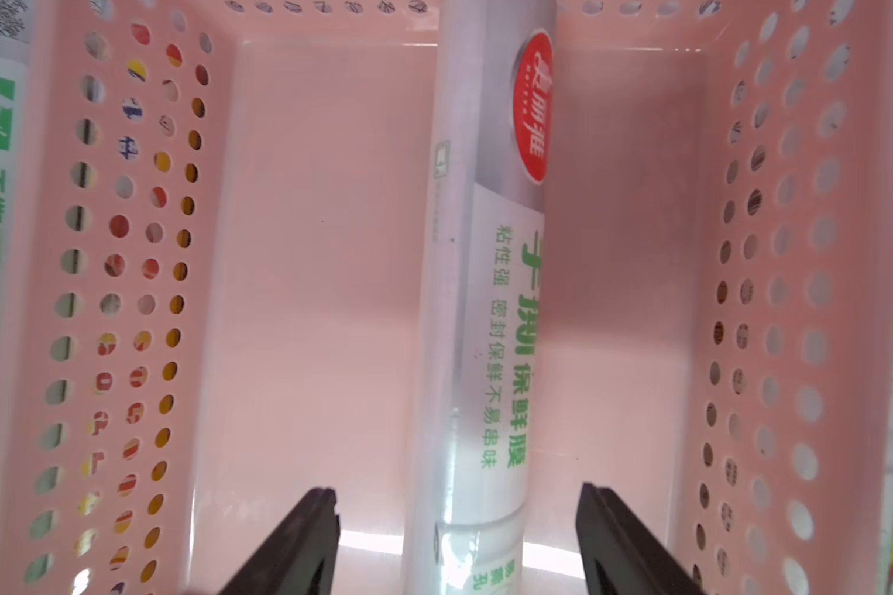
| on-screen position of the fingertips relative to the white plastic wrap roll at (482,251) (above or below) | below |
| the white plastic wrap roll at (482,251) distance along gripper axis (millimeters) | 69 |
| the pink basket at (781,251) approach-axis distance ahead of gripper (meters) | 0.06 |
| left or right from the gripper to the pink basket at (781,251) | right |
